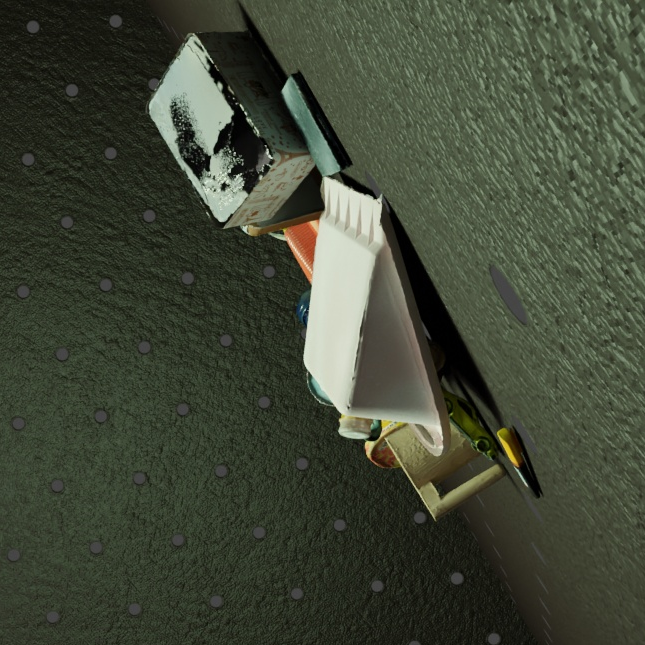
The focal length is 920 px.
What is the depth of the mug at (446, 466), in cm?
111.9
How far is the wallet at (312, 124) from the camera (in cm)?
88.7
